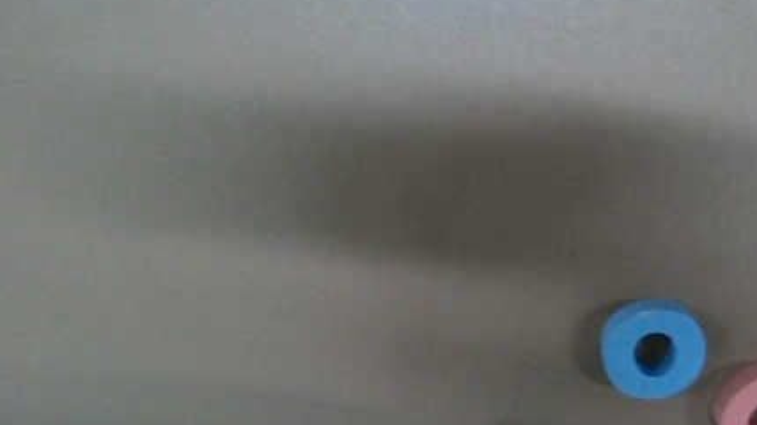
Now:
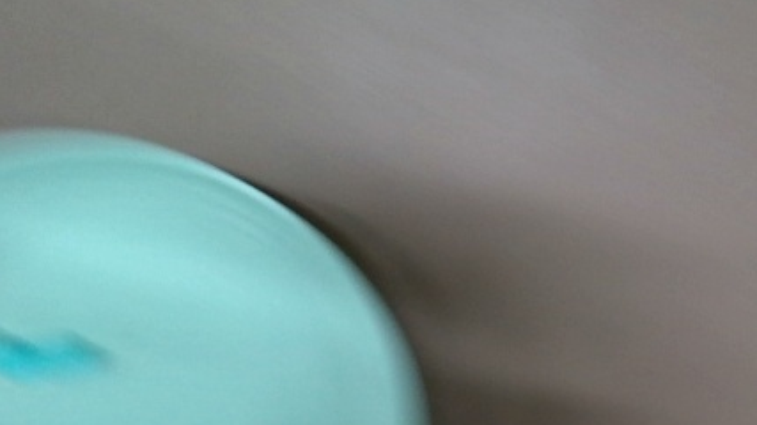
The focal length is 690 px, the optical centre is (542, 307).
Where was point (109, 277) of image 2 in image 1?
out of view
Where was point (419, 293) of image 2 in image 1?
out of view
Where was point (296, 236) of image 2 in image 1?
out of view
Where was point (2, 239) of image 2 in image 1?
out of view
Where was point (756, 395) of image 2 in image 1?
out of view
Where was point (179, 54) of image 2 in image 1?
out of view
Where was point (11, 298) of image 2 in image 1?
out of view
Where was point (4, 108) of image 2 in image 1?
out of view
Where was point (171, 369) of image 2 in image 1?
out of view
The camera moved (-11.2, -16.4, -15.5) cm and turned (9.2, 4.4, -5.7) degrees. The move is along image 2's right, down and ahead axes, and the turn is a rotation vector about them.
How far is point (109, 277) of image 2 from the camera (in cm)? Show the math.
In image 1: out of view, so can't triangulate
Depth by eye ≈ 23.8 cm
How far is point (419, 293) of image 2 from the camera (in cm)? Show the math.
In image 1: out of view, so can't triangulate
Depth by eye ≈ 25.7 cm
